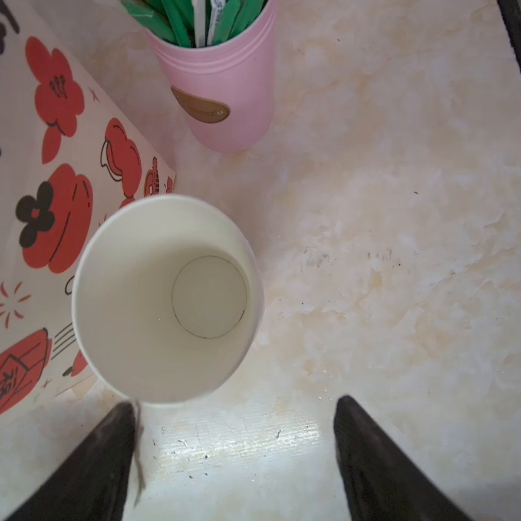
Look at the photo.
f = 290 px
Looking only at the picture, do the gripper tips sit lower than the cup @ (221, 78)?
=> yes
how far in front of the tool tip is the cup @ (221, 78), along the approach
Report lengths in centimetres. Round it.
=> 19
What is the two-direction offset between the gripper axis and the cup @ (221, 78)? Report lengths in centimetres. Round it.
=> left: 1 and up: 9
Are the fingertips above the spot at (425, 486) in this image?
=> yes
